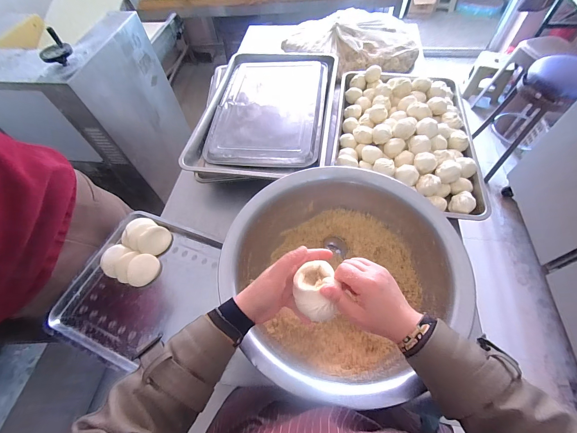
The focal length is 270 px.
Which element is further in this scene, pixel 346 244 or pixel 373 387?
pixel 346 244

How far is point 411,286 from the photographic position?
0.561 m

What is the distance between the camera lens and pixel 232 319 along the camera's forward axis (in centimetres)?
34.8

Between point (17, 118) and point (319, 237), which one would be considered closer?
point (319, 237)

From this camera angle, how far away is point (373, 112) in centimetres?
82.6

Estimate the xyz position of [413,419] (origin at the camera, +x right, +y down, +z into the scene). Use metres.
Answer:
(0.196, 0.316, 0.419)

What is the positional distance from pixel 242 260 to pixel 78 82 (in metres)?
0.942

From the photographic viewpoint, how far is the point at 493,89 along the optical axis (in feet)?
6.548

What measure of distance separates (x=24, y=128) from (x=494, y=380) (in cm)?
175.4

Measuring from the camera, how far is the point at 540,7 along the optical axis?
6.108 ft

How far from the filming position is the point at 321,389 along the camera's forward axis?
0.390 metres

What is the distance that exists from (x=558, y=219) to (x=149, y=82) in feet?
6.639

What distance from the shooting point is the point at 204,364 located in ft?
1.067

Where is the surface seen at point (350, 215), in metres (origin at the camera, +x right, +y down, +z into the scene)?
(0.145, -0.001, 0.634)

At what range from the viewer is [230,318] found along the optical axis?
0.347 m

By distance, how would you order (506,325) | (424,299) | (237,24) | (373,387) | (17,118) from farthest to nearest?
(237,24) > (506,325) > (17,118) > (424,299) > (373,387)

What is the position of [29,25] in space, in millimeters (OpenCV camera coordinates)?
(-1207, -887, 1248)

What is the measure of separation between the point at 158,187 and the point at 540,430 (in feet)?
4.923

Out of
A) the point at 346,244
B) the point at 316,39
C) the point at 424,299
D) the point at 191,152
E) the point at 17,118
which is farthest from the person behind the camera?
the point at 17,118

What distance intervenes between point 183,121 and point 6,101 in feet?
2.378

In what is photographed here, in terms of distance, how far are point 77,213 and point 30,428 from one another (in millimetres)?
753

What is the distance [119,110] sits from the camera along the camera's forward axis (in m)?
1.128

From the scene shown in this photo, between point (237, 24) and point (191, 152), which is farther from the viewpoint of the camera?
point (237, 24)
